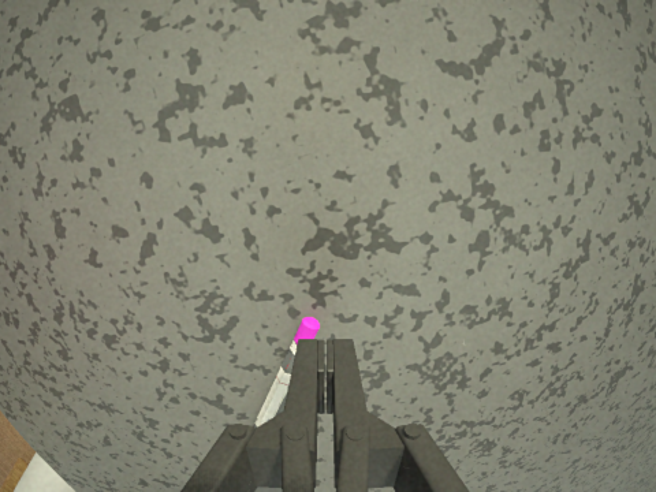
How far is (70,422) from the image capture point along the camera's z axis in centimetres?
18.0

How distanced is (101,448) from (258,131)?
235mm

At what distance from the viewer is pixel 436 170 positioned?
12.7cm

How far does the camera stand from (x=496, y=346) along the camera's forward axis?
0.161 m

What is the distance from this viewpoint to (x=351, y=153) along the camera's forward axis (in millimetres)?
124

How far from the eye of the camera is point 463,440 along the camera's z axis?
0.623ft

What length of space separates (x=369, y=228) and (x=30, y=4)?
17.4cm

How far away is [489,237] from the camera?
0.453 feet

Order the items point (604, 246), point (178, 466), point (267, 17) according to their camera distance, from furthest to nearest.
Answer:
1. point (178, 466)
2. point (604, 246)
3. point (267, 17)

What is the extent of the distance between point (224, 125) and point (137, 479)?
0.834ft

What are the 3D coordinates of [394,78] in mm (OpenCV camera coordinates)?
(23, -57, 114)

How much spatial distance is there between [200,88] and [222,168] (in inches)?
1.19

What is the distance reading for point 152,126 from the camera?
116 millimetres

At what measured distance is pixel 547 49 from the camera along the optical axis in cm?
10.9

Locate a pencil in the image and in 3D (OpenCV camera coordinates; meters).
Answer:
(283,373), at (-0.019, 0.056, 0.152)

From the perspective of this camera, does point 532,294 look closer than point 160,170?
No

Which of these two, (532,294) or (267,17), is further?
(532,294)

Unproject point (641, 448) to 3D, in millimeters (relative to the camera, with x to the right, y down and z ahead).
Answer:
(339, 216, 241)
